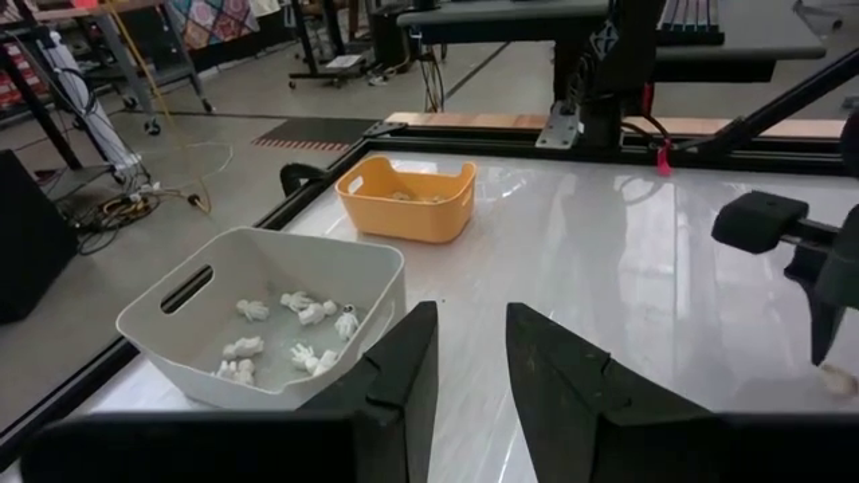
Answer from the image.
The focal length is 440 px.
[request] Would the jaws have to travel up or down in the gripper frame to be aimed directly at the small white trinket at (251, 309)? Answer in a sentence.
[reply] Move down.
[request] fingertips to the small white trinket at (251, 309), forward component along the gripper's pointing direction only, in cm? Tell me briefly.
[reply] 27.3 centimeters ahead.
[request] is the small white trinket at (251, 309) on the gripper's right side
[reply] Nope.
